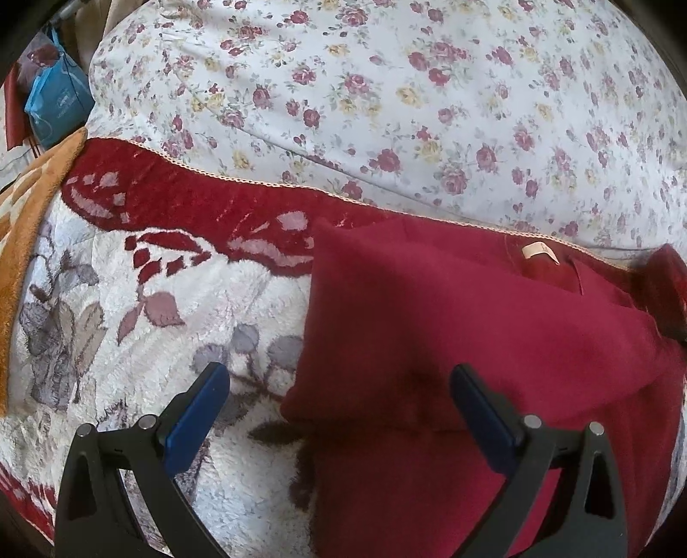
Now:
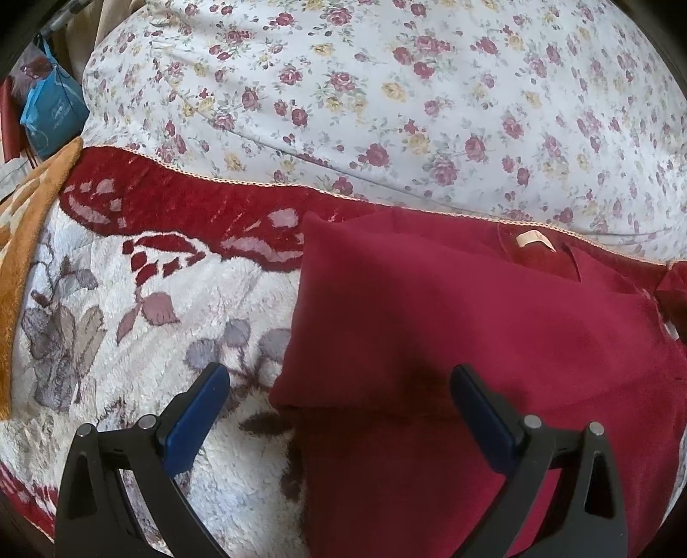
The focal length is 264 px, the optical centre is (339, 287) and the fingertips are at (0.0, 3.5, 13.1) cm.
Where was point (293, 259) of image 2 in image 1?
[302, 264]
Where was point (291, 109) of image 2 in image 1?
[303, 110]
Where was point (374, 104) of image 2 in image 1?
[388, 108]
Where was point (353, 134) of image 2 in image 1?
[365, 139]
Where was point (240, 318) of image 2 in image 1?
[248, 324]
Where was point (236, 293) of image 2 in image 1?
[245, 297]
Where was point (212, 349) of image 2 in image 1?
[220, 355]
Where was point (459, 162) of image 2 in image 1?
[470, 171]
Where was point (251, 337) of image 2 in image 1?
[260, 344]
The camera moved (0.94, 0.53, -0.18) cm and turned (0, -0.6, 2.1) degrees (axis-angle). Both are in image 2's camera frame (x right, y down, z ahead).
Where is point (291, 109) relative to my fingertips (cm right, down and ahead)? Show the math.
Match in image 1: (303, 110)
Lens distortion: too large to triangulate
Depth ≈ 24.4 cm
Right of the camera ≈ -5.5 cm
Down from the camera ≈ -20.0 cm
Offset = (right, down, depth) - fingertips = (-5.5, -20.0, 24.4) - (0.0, 3.5, 13.1) = (-5.5, -23.5, 11.3) cm
Between the fingers? no
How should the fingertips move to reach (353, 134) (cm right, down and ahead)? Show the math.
Match in image 1: (365, 139)
Lens distortion: too large to triangulate
Depth ≈ 25.1 cm
Right of the camera ≈ 1.4 cm
Down from the camera ≈ -16.5 cm
Offset = (right, down, depth) - fingertips = (1.4, -16.5, 25.1) - (0.0, 3.5, 13.1) = (1.4, -20.0, 12.0) cm
Between the fingers? no
